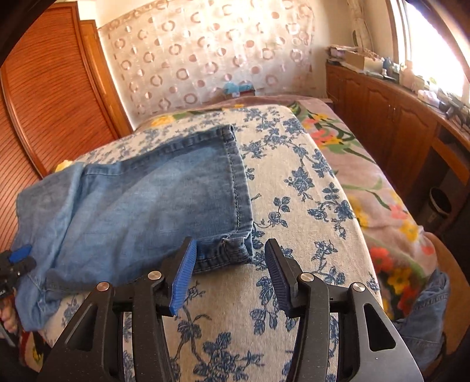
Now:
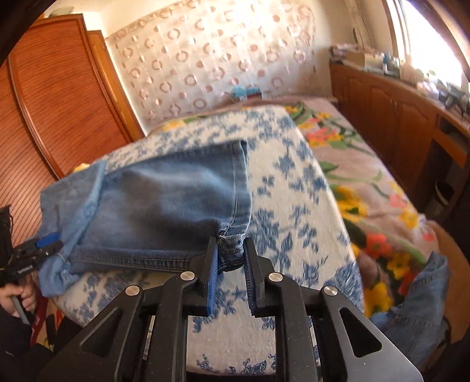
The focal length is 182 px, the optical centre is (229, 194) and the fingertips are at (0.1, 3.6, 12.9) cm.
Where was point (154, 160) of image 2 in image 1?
[137, 161]
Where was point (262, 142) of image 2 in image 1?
[268, 148]
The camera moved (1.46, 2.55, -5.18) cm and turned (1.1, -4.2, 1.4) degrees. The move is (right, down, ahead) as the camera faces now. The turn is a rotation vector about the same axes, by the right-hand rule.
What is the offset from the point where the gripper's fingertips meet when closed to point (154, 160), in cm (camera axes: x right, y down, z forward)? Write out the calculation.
Match in image 1: (137, 161)
Lens distortion: too large to triangulate
Estimated depth ≈ 29.8 cm
Right of the camera ≈ -13.4 cm
Down from the camera ≈ -6.1 cm
From the fingertips = (right, down, depth) − fingertips = (-13.4, -6.1, 29.8) − (0.1, 3.6, 12.9) = (-13.5, -9.7, 16.9) cm
Between the fingers? no
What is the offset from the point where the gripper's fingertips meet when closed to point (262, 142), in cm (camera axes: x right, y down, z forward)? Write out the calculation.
Match in image 1: (268, 148)
Lens distortion: small
Corrected for the turn = (268, 148) rotated by (-1.1, 4.2, -1.4) degrees = (281, 150)
Parallax in x = 281 − 262 = 19 px
Pixels from centre = 281 − 229 = 52 px
Depth = (focal length × move right − pixels from centre × move ahead) ÷ parallax = (182 × 1.46 − 52 × (-5.18)) ÷ 19 = (265.72 − (-269.36)) ÷ 19 = 535.08 ÷ 19 = 28.2 cm
Right of the camera ≈ 5.3 cm
Down from the camera ≈ -8.5 cm
From the fingertips = (right, down, depth) − fingertips = (5.3, -8.5, 28.2) − (0.1, 3.6, 12.9) = (5.2, -12.1, 15.3) cm
Between the fingers? no
